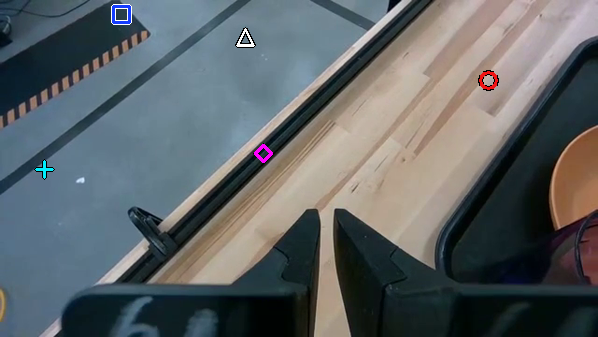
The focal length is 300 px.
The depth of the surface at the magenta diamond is 39.9 cm.
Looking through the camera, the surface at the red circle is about 42.6 cm away.
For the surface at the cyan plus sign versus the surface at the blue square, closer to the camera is the surface at the cyan plus sign.
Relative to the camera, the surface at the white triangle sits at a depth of 171.2 cm.
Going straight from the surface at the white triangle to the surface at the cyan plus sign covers 123.3 cm.
